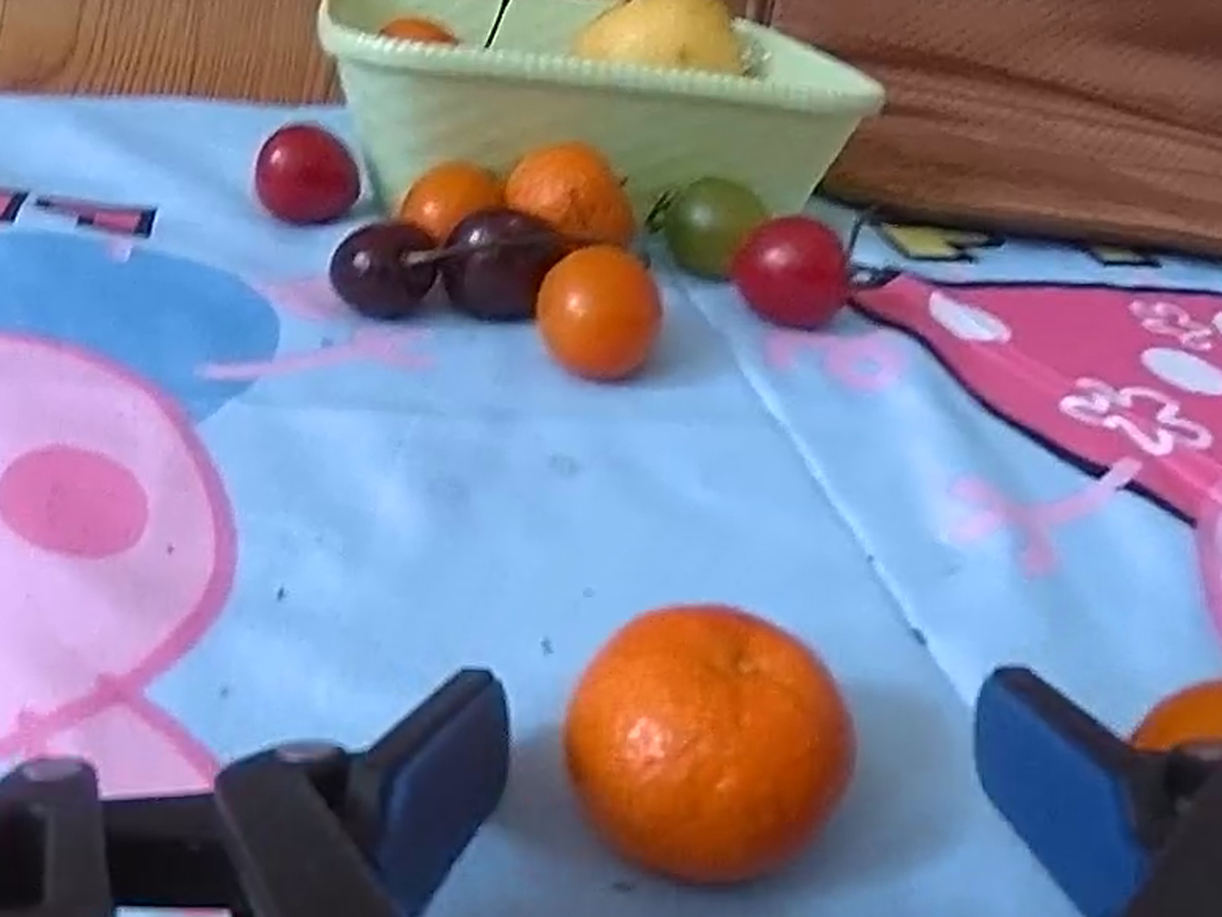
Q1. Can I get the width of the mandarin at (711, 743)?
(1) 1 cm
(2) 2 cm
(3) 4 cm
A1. 3

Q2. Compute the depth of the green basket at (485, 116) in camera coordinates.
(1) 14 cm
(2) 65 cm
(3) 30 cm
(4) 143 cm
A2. 3

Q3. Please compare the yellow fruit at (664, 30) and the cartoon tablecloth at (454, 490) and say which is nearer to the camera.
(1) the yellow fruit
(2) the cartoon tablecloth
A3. 2

